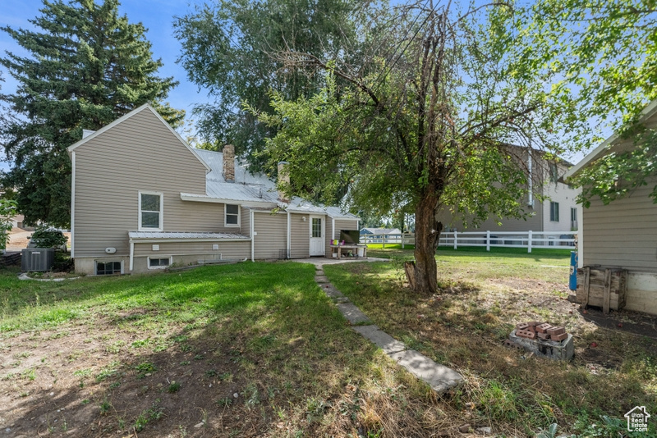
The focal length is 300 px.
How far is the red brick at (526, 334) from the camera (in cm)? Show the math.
Opposite edges: (515, 332), (536, 336)
Actual size ~ 26.7 cm
Size in the image = sqrt((536 - 515)**2 + (336 - 332)**2) = 21 px
Distance from the camera = focal length * actual size / size in the image = 300 * 26.7 / 21 = 381.4 cm
